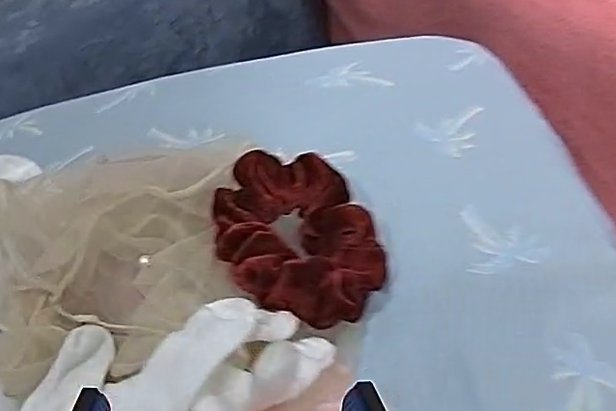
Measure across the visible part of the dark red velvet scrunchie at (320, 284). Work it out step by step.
True span: about 7.5 cm
Edges: (230, 188), (373, 291)
Apparent span = sqrt((373 - 230)^2 + (291 - 188)^2) = 176 px
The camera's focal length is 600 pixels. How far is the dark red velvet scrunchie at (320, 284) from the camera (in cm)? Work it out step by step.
Depth = focal length * true span / apparent span = 600 * 7.5 / 176 = 25.6 cm
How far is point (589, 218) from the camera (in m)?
0.268
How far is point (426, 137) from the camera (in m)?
0.333
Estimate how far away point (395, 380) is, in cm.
23.7
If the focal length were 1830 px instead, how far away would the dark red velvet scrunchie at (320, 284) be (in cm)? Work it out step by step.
Depth = focal length * true span / apparent span = 1830 * 7.5 / 176 = 78.0 cm
